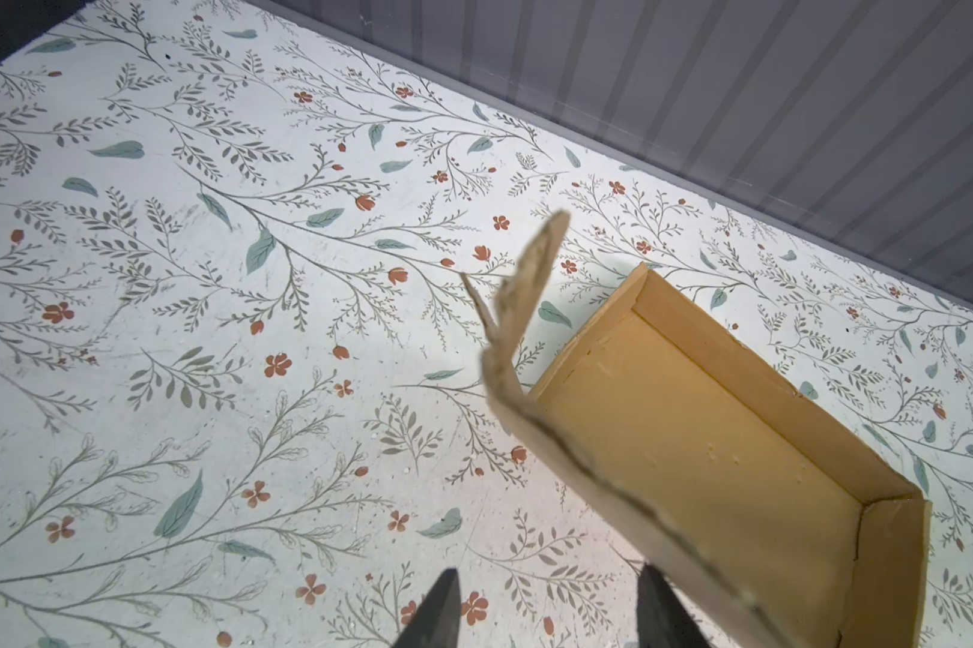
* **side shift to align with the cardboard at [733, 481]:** Right by 15.3 centimeters
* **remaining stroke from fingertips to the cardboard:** 18.8 centimeters
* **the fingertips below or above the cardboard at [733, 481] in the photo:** Below
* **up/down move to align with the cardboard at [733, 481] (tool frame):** Down by 14.0 centimeters
